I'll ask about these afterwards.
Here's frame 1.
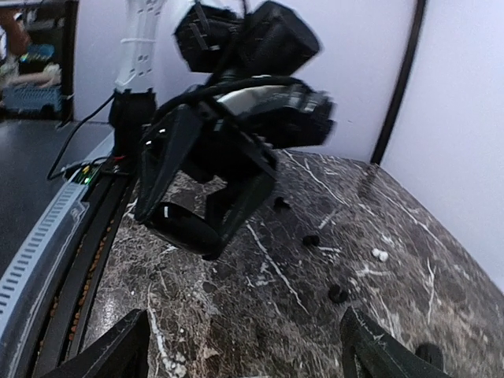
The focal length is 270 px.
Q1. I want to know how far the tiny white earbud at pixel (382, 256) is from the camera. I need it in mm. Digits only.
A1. 391

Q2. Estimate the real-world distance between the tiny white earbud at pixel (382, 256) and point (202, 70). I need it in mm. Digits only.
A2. 378

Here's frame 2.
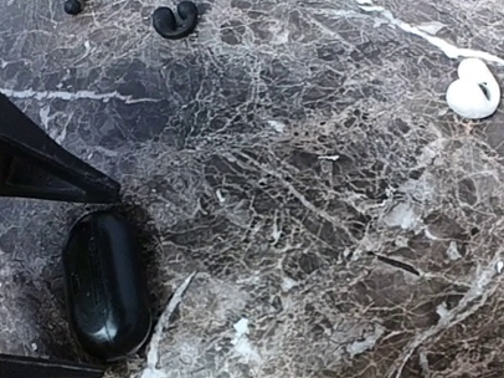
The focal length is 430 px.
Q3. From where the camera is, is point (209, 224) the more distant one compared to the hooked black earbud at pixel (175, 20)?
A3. No.

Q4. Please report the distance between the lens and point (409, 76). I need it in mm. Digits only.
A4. 178

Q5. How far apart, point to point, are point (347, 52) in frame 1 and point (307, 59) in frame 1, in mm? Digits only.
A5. 618

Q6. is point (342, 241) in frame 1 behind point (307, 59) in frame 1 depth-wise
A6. Yes.

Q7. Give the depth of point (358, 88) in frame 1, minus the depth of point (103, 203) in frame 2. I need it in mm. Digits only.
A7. 554

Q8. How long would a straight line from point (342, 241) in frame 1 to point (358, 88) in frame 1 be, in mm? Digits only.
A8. 554

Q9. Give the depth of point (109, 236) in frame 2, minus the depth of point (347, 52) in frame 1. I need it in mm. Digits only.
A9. -519

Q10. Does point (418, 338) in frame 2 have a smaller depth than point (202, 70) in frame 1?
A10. Yes.

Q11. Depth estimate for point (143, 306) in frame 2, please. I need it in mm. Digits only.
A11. 163

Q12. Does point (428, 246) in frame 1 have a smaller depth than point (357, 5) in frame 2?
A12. No.

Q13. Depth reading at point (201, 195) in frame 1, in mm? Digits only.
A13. 468

